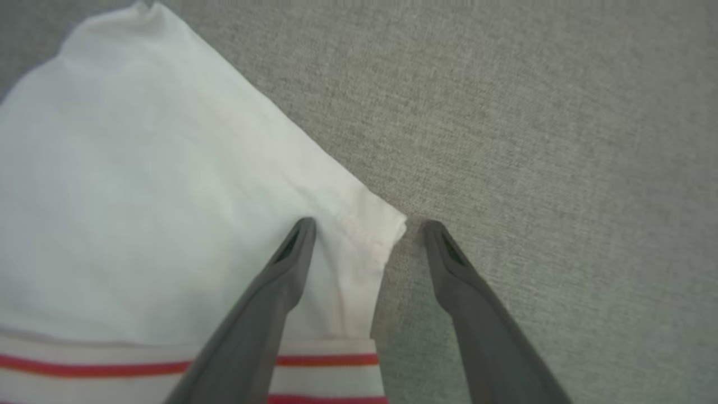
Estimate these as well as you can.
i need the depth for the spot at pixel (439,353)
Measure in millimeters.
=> 94 mm
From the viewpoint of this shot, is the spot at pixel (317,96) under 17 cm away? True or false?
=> true
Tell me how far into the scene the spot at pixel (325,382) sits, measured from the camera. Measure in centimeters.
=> 9.0 cm
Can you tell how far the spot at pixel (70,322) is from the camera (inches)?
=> 3.3 in
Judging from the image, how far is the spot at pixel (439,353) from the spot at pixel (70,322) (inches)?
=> 4.8 in
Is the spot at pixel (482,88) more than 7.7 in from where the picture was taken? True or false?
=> false
